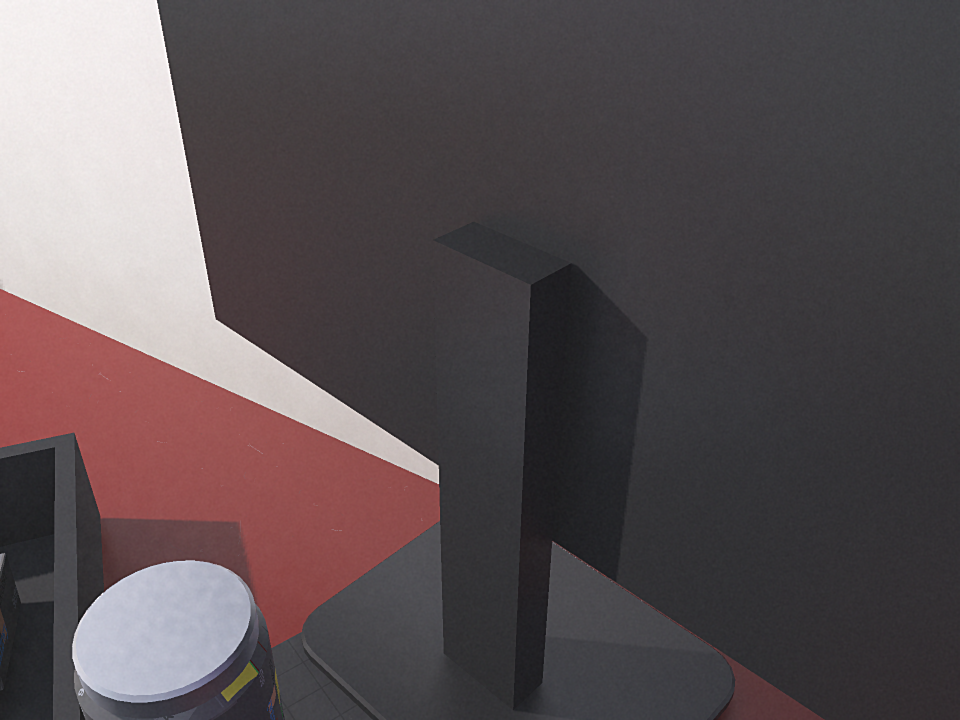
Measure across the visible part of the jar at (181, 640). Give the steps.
True size ≈ 8.4 cm
Endpoints: (73, 640), (269, 640)
Size in the image = 269 − 73 = 196 px
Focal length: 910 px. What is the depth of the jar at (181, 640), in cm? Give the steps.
Depth = focal length × true size ÷ size in the image = 910 × 8.4 ÷ 196 = 39.0 cm
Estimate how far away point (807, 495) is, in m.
0.336
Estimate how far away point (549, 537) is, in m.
0.454
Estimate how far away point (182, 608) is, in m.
0.414
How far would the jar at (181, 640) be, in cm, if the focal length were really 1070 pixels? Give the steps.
Depth = focal length × true size ÷ size in the image = 1070 × 8.4 ÷ 196 = 45.9 cm
